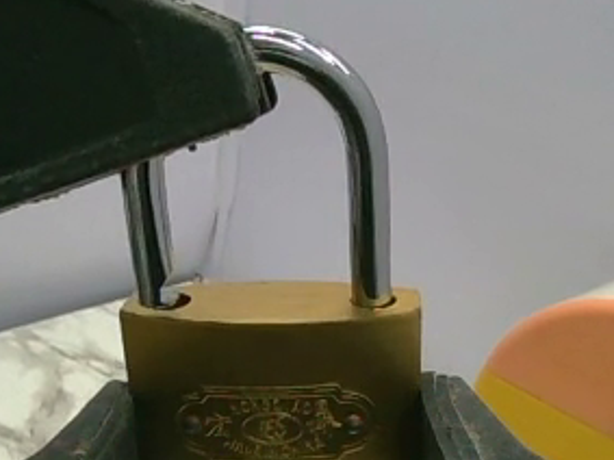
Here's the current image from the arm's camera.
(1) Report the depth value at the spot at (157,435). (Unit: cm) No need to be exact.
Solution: I'd say 13 cm.
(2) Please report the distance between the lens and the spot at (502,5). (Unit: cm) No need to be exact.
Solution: It's 72 cm away.
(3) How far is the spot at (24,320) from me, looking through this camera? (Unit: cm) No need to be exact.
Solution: Depth: 87 cm.
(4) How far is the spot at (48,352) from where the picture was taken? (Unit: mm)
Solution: Looks like 788 mm.
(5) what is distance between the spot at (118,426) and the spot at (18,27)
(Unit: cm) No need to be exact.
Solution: Just about 5 cm.
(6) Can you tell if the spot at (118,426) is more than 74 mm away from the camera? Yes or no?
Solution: Yes.
